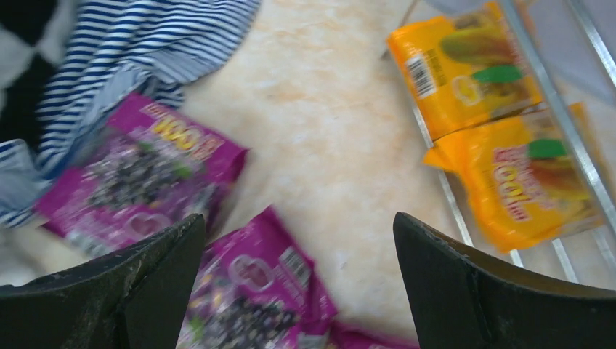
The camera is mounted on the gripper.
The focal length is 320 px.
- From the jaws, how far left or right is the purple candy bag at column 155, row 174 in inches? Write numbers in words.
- six inches to the left
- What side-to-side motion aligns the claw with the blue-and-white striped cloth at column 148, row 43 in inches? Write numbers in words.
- seven inches to the left
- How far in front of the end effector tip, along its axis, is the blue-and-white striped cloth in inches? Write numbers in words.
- eleven inches
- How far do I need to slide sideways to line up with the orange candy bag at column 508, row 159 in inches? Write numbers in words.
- eight inches to the right
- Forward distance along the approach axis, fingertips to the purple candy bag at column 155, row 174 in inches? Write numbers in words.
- five inches
